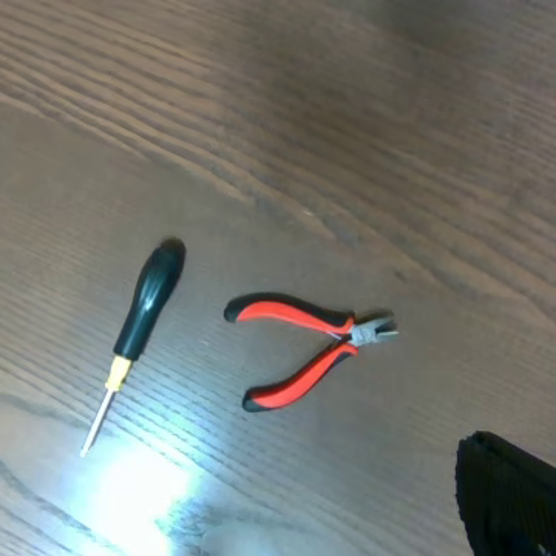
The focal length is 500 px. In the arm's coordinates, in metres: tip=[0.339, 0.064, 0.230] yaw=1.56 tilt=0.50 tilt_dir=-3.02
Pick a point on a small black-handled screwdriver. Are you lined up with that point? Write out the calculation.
Small black-handled screwdriver: pixel (136, 334)
Spot straight below the gripper: (236, 342)
Gap right in the image ≈ -0.065 m
Gap up in the image ≈ 0.005 m
Image right, in the arm's axes = (cos(yaw), sin(yaw)) = (cos(1.56), sin(1.56)) = (0.011, 1.000)
Image up, in the arm's axes = (-sin(yaw), cos(yaw)) = (-1.000, 0.011)
Move = gap right · image right + gap up · image up = -0.065 · (0.011, 1.000) + 0.005 · (-1.000, 0.011) = (-0.006, -0.065) m
New position = tip + move = (0.339, 0.064) + (-0.006, -0.065) = (0.333, -0.001) m
Length of the move = √((-0.006)² + (-0.065)²) = 0.065 m
Lined up (within 0.02 m)? 0.065 ≥ 0.02, so no
